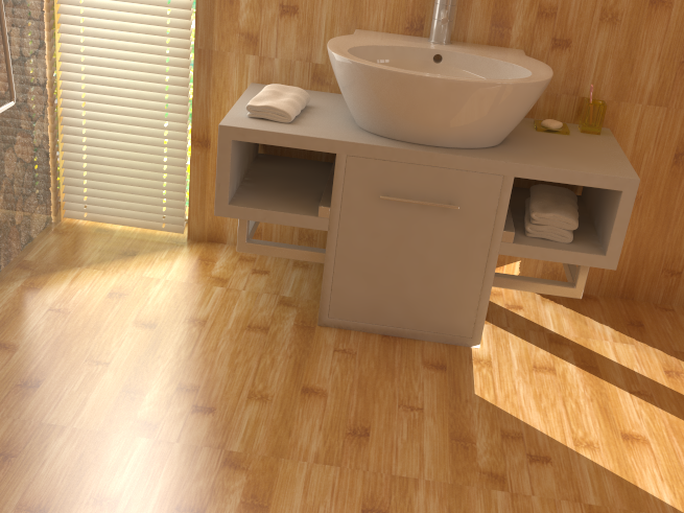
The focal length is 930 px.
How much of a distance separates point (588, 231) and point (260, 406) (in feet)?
3.65

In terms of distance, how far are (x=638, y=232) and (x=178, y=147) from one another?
154 centimetres

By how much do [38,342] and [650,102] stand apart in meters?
1.95

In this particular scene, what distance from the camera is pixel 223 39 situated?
2.93 metres

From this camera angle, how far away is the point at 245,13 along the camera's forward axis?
2898 mm

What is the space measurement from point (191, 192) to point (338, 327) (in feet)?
2.54

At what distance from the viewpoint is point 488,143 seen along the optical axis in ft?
8.46

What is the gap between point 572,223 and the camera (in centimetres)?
261

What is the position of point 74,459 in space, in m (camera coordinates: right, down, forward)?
(-0.60, 0.45, 2.04)

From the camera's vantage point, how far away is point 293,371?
249 cm

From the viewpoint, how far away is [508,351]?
2725 millimetres

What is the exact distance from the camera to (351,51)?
8.70 feet

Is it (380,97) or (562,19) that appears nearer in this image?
(380,97)

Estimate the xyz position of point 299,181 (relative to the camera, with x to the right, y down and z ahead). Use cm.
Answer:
(-13, -23, 286)

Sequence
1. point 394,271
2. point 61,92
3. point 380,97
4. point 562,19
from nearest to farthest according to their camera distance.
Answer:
point 380,97 < point 394,271 < point 562,19 < point 61,92

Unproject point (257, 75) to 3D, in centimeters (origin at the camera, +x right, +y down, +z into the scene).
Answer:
(-27, -57, 297)

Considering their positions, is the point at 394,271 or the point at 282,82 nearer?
the point at 394,271

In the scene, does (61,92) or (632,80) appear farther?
(61,92)

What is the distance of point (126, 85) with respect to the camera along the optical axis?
302 centimetres

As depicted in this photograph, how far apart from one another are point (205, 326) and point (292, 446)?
24.2 inches

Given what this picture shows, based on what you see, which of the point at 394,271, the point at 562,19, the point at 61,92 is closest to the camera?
the point at 394,271

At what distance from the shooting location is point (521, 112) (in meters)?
2.54

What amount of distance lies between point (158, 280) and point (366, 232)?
72 cm
